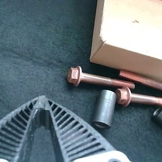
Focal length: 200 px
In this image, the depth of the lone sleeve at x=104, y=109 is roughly 18 centimeters.
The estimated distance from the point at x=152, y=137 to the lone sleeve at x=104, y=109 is 6 centimeters.
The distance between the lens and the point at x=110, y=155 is 8 centimeters.
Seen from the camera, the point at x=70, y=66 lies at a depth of 21 centimeters.
